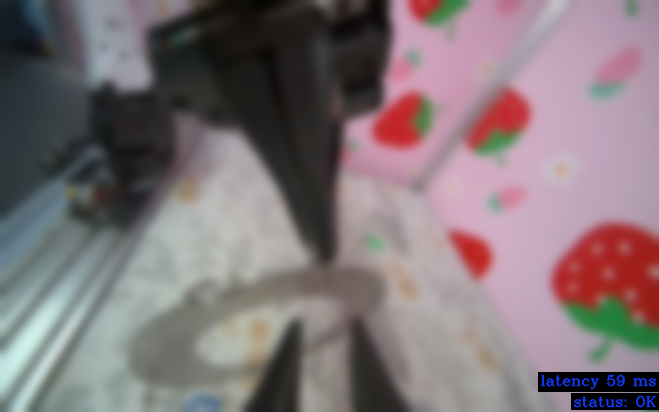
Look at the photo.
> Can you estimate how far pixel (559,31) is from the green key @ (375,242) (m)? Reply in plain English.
Roughly 0.659 m.
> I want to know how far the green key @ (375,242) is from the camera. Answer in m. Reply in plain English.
Looks like 0.532 m.
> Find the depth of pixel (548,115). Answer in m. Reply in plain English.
About 0.549 m from the camera.
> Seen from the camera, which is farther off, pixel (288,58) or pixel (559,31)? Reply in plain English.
The farther one is pixel (559,31).
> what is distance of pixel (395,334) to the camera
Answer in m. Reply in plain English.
Around 0.382 m.
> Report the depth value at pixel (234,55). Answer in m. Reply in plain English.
0.085 m, roughly.
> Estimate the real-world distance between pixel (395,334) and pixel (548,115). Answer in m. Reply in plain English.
Just about 0.600 m.
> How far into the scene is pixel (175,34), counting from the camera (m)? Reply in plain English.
Close to 0.091 m.
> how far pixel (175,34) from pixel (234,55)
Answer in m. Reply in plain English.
It comes to 0.029 m.
